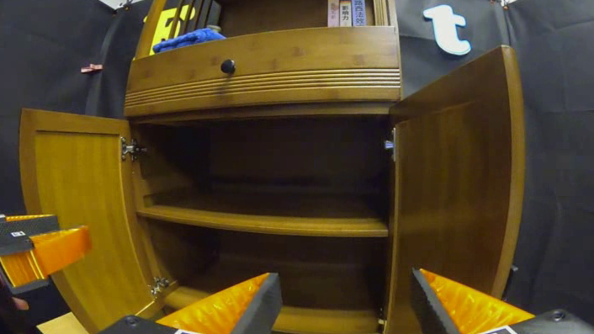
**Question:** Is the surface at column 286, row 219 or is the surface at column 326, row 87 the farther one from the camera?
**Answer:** surface at column 286, row 219

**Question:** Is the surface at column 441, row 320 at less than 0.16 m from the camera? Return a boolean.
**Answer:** True

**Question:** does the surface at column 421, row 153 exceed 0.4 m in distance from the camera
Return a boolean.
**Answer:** False

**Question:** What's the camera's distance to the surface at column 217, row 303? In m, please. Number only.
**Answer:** 0.110

